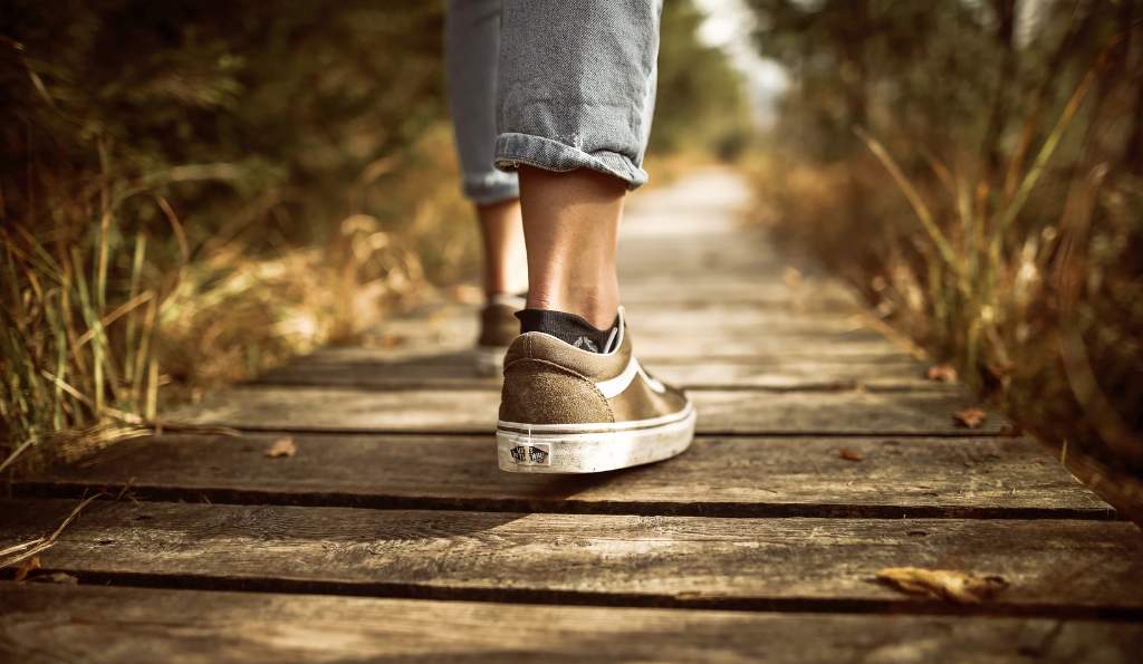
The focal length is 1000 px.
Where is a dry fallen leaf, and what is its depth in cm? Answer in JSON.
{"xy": [943, 583], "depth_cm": 60.0}
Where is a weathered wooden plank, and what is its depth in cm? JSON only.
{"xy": [623, 490], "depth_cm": 75.4}
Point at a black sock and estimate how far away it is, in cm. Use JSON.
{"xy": [566, 328], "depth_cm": 77.3}
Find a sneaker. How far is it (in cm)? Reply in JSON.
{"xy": [585, 409], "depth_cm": 73.8}
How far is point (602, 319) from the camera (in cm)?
79.4
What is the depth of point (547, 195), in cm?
75.1
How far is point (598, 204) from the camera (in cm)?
76.0
